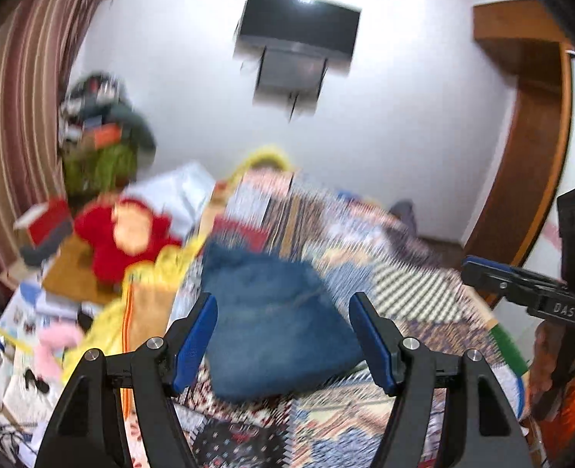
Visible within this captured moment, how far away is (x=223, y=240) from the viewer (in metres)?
0.601

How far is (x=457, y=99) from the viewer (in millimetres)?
1319

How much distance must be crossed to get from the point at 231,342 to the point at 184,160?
1582 millimetres

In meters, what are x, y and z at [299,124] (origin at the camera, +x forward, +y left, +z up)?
(1.482, -0.086, 0.742)

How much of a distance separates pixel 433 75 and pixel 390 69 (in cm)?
39.1

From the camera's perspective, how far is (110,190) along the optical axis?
45.73 inches

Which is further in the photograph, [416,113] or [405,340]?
[416,113]

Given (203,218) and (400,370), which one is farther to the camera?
(203,218)

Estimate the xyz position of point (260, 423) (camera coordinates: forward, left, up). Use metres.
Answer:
(0.266, 0.040, -0.282)

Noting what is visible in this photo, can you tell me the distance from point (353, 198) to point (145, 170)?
5.040ft

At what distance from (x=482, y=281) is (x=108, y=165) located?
5.406ft

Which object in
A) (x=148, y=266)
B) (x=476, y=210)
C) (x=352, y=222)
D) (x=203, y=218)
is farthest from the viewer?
(x=476, y=210)

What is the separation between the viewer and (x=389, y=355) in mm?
67

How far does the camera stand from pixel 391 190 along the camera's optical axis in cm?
175.9

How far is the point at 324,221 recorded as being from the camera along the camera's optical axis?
75.7cm

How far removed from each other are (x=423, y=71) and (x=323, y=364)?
6.362 feet

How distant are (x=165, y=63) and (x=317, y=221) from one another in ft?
5.013

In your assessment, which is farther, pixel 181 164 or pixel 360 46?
pixel 181 164

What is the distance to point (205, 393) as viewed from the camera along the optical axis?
296 mm

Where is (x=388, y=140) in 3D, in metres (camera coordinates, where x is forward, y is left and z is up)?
(1.541, -0.751, 0.694)

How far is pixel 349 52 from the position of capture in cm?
115.7

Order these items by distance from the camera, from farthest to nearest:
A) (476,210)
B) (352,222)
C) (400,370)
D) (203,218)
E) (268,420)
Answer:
(476,210), (352,222), (203,218), (268,420), (400,370)

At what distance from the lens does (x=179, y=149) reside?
1507 mm
